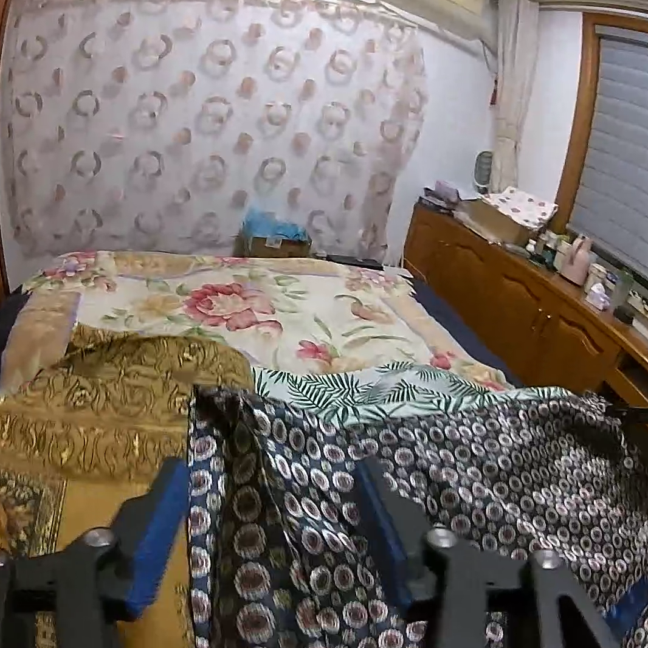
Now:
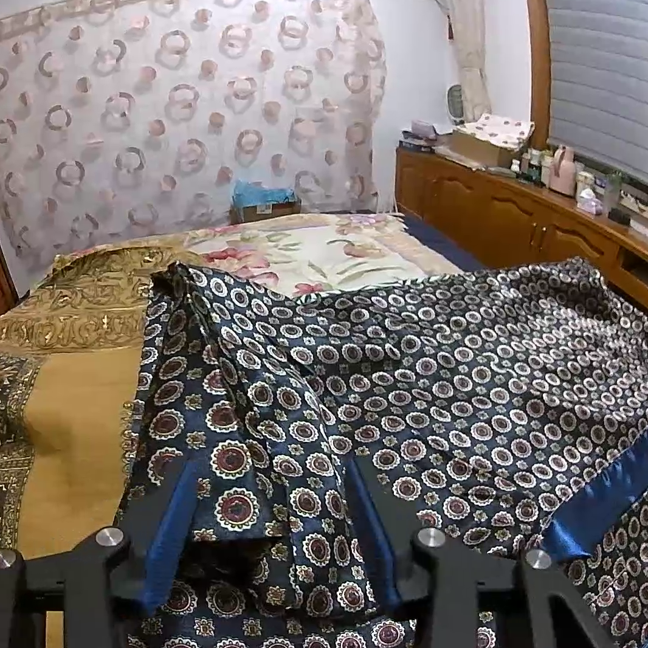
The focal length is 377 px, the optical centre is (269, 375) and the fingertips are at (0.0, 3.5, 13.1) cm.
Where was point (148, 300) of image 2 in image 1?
[188, 423]
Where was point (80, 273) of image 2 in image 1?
[104, 359]
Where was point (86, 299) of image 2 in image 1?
[111, 403]
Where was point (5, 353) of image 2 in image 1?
[10, 472]
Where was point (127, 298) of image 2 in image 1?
[162, 413]
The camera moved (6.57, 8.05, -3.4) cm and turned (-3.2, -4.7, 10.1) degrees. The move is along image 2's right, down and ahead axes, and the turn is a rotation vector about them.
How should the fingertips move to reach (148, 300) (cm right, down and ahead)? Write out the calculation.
Match in image 1: (188, 423)
Lens distortion: small
Without the rotation = (188, 423) rotated by (3.2, 4.7, -10.1) degrees = (228, 412)
Shift in y = 412 - 300 = 112 px
Pixels from centre = 412 - 375 = 37 px
Depth = (focal length * move down - pixels from centre * move ahead) / shift = (377 * 8.05 - 37 * (-3.4)) / 112 = (3034.85 - (-125.8)) / 112 = 3160.65 / 112 = 28.2 cm
Right of the camera ~ -9.6 cm
Down from the camera ~ -5.9 cm
Offset = (right, down, depth) - fingertips = (-9.6, -5.9, 28.2) - (0.0, 3.5, 13.1) = (-9.6, -9.4, 15.1) cm
Between the fingers? no
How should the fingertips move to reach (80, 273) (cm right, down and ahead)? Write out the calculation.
Match in image 1: (104, 359)
Lens distortion: too large to triangulate
Depth ~ 28.3 cm
Right of the camera ~ -16.1 cm
Down from the camera ~ -8.7 cm
Offset = (right, down, depth) - fingertips = (-16.1, -8.7, 28.3) - (0.0, 3.5, 13.1) = (-16.1, -12.2, 15.2) cm
Between the fingers? no
